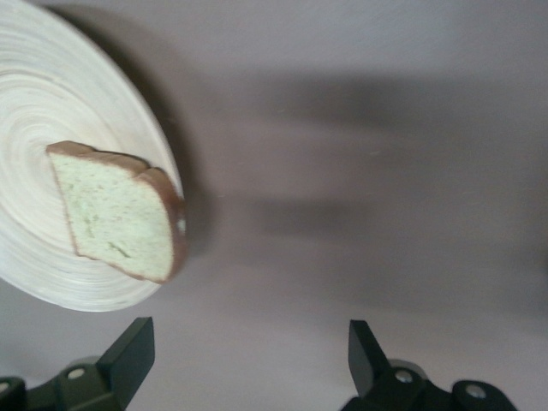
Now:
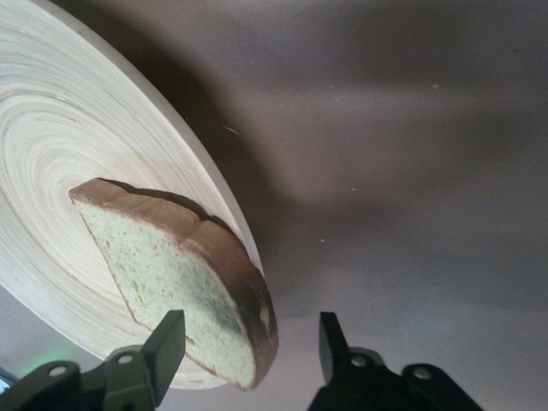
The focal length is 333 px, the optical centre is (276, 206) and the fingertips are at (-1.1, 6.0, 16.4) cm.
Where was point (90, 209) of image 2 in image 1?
[64, 159]
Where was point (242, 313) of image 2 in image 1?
[170, 218]
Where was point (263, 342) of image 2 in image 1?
[178, 243]
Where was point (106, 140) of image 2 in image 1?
[84, 114]
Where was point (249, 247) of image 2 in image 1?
[177, 185]
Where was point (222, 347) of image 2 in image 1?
[152, 250]
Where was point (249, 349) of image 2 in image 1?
[171, 245]
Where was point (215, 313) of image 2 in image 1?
[151, 224]
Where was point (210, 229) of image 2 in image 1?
[154, 172]
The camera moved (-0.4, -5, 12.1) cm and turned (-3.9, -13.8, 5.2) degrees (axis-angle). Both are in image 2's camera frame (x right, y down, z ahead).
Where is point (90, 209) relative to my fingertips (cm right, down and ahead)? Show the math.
Same point in image 1: (64, 159)
Lens distortion: small
Corrected for the turn = (64, 159) rotated by (3.9, 13.8, -5.2) degrees = (158, 156)
Parallax in x = 158 - 90 = 68 px
Pixels from centre = 158 - 276 = -118 px
Depth = (focal length * move right - pixels from centre * move ahead) / parallax = (333 * (-0.4) - (-118) * 12.1) / 68 = (-133.2 - (-1427.8)) / 68 = 1294.6 / 68 = 19.0 cm
Right of the camera = (x - centre x) * depth / focal length = (90 - 276) * 19.0 / 333 = -10.6 cm
Down from the camera = (y - centre y) * depth / focal length = (209 - 206) * 19.0 / 333 = 0.2 cm
From the fingertips = (right, down, depth) - fingertips = (-10.6, 0.2, 19.0) - (-1.1, 6.0, 16.4) = (-9.5, -5.8, 2.6) cm
Between the fingers? no
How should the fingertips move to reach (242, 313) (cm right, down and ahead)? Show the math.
Same point in image 1: (170, 218)
Lens distortion: small
Corrected for the turn = (170, 218) rotated by (3.9, 13.8, -5.2) degrees = (254, 201)
Parallax in y = 201 - 313 = -112 px
Pixels from centre = 201 - 206 = -5 px
Depth = (focal length * move down - pixels from centre * move ahead) / parallax = (333 * (-5) - (-5) * 12.1) / (-112) = (-1665 - (-60.5)) / (-112) = -1604.5 / (-112) = 14.3 cm
Right of the camera = (x - centre x) * depth / focal length = (242 - 276) * 14.3 / 333 = -1.5 cm
Down from the camera = (y - centre y) * depth / focal length = (313 - 206) * 14.3 / 333 = 4.6 cm
From the fingertips = (right, down, depth) - fingertips = (-1.5, 4.6, 14.3) - (-1.1, 6.0, 16.4) = (-0.4, -1.4, -2.1) cm
Between the fingers? maybe
